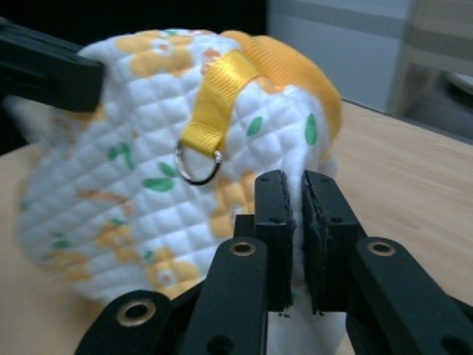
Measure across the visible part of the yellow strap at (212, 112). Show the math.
Actual size: about 4.3 cm
Opposite edges: (194, 148), (243, 55)
Size in the image = sqrt((243 - 194)^2 + (148 - 55)^2) = 105 px
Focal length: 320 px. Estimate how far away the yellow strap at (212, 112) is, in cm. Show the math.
Distance = focal length * actual size / size in the image = 320 * 4.3 / 105 = 13.1 cm
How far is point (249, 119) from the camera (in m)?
0.121
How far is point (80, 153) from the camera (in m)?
0.162
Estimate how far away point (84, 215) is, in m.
0.180
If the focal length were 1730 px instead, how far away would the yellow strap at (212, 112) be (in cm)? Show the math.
Distance = focal length * actual size / size in the image = 1730 * 4.3 / 105 = 70.8 cm
